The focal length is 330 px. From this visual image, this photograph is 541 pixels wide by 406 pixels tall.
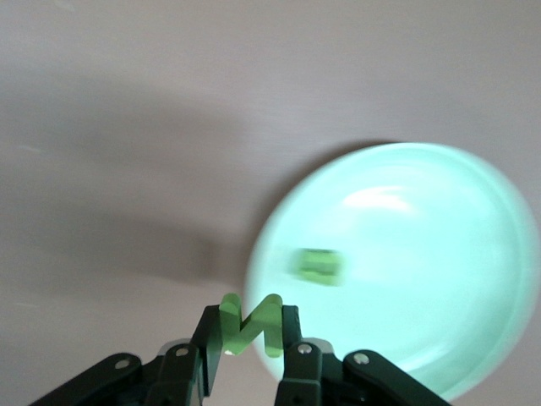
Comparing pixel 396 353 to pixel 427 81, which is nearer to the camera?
pixel 427 81

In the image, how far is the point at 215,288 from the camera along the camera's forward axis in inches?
9.02

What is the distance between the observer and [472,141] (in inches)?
9.09

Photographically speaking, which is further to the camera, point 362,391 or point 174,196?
point 174,196

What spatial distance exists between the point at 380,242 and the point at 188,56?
17.7cm

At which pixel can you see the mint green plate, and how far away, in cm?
[406,261], 23.8 cm

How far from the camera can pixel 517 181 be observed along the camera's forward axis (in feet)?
0.791

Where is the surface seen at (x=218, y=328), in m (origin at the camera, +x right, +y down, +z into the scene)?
(-0.024, 0.056, 0.146)

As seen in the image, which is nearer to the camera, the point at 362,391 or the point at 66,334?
the point at 362,391

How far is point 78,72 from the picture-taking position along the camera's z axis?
0.635 ft

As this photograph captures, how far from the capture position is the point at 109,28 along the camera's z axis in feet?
0.627

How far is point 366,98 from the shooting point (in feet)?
0.710

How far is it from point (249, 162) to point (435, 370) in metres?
0.209

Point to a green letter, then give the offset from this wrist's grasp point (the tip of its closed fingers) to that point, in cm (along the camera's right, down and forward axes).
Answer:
[251,323], offset (0.1, -0.6, -1.6)

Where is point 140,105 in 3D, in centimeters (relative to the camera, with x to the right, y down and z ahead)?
(-8.1, -6.1, 20.1)

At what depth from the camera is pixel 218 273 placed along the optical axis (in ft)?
0.745

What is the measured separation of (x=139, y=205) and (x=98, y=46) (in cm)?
9.8

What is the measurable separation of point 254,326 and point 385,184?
0.132 meters

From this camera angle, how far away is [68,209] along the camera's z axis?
0.681ft
